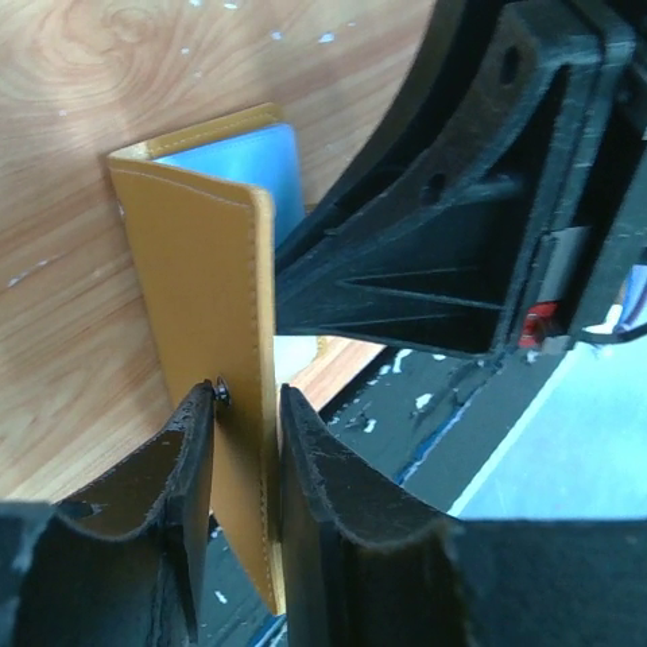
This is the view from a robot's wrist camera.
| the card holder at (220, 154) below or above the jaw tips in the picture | above |
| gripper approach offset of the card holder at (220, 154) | 9 centimeters |
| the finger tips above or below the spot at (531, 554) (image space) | above |
